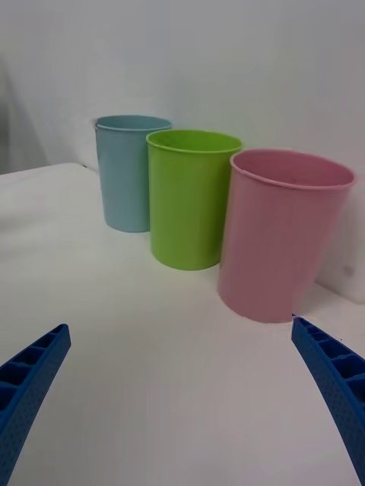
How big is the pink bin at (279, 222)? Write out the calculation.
Actual size ≈ 26.3 cm
Edge pixels: (277, 321), (294, 152)
Apparent size = √((294 - 277)² + (321 - 152)²) = 170 px
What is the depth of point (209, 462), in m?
0.29
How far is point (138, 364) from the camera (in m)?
0.38
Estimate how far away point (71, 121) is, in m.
1.00
